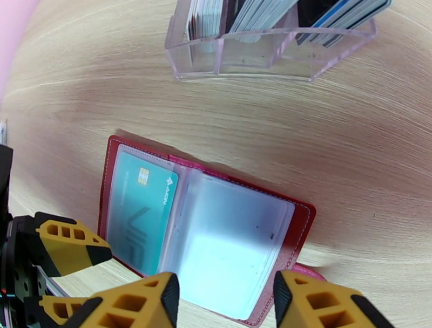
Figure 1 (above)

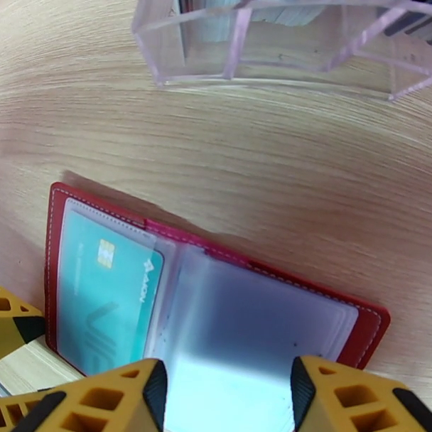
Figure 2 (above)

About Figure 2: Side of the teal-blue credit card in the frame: left.
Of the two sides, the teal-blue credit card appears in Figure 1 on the left.
